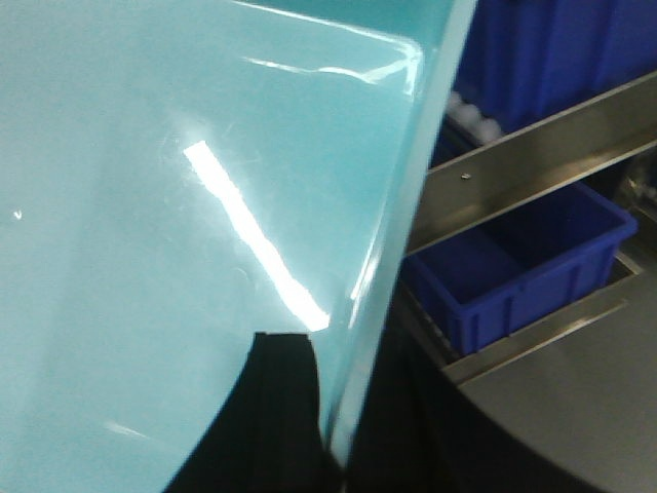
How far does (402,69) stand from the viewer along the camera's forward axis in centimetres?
18.8

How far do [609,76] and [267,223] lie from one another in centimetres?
44.7

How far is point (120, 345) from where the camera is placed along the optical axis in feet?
0.59

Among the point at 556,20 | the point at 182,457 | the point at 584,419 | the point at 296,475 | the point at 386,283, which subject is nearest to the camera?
the point at 296,475

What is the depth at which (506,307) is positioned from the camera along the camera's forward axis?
33.97 inches

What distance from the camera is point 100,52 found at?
0.650ft

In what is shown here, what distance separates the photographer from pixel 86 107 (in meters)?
0.20

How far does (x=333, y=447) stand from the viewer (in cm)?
8.4

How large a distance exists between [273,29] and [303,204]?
0.227 ft

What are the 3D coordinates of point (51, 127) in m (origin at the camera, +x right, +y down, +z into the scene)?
(-0.106, -0.040, 0.199)

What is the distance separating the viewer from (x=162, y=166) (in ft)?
0.61

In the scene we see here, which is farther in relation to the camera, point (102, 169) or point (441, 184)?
point (441, 184)

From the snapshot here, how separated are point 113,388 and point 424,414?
0.14 meters

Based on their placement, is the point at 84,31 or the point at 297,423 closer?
the point at 297,423

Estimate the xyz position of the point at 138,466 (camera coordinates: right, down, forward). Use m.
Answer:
(-0.063, 0.080, 0.172)

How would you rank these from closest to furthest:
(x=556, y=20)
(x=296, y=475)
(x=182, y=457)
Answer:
1. (x=296, y=475)
2. (x=182, y=457)
3. (x=556, y=20)

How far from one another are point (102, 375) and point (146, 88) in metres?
0.11

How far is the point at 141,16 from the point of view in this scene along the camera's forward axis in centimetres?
19.8

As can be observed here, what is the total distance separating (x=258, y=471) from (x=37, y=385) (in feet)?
0.48

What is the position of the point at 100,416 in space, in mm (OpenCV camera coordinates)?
(-78, 64, 176)

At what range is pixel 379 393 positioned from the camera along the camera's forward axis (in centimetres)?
8.5

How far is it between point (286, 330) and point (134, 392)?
0.187 feet

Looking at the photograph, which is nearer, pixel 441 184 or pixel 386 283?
pixel 386 283
